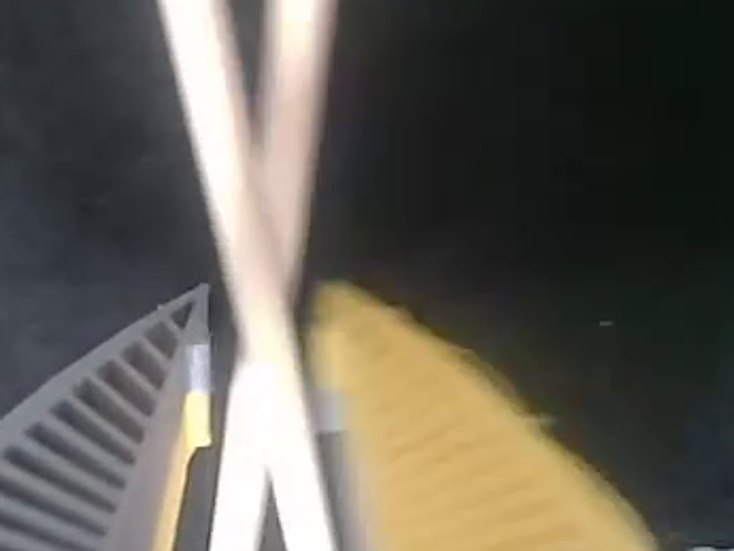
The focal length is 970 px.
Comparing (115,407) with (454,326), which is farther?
(454,326)

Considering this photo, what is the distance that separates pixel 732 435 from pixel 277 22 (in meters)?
0.088

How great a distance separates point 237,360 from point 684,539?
0.248ft

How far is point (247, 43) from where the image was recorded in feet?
0.392

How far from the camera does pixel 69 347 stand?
14.0 cm

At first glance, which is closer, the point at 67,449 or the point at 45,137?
the point at 67,449

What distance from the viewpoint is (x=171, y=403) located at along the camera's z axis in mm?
109

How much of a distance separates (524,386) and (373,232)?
1.29 inches

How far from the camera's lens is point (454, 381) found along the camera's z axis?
0.362ft

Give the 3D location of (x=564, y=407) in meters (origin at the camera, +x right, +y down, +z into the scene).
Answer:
(0.029, 0.019, 0.145)

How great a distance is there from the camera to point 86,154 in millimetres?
126

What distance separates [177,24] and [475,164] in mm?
42

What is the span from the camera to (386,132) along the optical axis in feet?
0.410

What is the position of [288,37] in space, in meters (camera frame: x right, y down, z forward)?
(-0.010, -0.030, 0.118)

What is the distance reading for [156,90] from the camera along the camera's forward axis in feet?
0.401

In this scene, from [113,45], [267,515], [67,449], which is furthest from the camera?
[267,515]

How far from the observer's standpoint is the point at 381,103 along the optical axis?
4.84 inches

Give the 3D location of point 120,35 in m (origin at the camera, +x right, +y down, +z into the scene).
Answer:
(-0.031, -0.030, 0.119)

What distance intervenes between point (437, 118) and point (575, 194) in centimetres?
2.1

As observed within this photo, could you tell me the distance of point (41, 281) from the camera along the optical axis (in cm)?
13.5

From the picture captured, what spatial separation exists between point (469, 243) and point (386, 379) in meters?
0.029

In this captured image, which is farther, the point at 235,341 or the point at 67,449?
the point at 235,341

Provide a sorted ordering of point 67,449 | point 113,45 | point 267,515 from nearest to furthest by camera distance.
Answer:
point 67,449
point 113,45
point 267,515
